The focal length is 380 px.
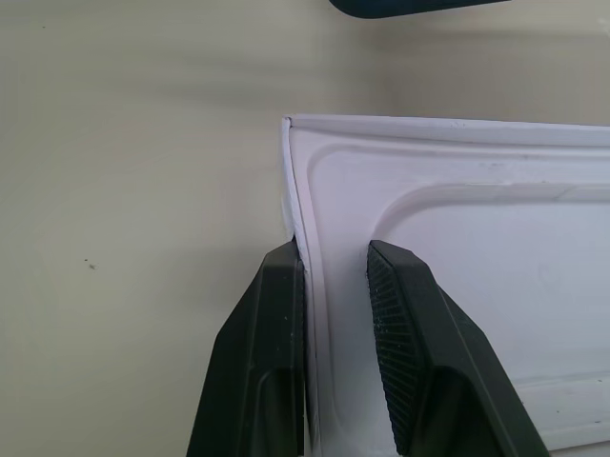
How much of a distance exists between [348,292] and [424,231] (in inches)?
1.28

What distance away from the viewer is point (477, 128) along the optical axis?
0.114m

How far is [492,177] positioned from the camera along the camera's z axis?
0.113 m

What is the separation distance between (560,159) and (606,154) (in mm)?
17

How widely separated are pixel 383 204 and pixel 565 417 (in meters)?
0.070

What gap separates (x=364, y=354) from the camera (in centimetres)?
8.7

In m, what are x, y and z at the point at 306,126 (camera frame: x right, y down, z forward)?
(0.002, -0.029, 0.108)

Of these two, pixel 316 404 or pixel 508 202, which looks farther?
pixel 508 202

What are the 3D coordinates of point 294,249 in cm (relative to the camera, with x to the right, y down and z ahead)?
(-0.1, 0.5, 8.2)

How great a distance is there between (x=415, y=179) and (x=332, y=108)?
0.055 metres

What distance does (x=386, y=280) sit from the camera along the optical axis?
0.075 meters

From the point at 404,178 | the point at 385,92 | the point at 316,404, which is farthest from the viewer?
the point at 385,92

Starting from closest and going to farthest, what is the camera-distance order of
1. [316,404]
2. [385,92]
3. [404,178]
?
[316,404], [404,178], [385,92]

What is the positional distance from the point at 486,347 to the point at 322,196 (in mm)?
55

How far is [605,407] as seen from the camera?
96 mm

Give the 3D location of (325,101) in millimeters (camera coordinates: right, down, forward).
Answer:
(10, -51, 150)

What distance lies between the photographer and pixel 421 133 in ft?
0.370

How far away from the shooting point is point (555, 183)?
116 millimetres

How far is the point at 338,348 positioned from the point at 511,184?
74 mm

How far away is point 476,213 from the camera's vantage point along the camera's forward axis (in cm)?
11.3

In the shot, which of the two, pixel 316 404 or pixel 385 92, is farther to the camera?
pixel 385 92

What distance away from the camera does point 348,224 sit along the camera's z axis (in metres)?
0.101

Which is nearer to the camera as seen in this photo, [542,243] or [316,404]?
[316,404]
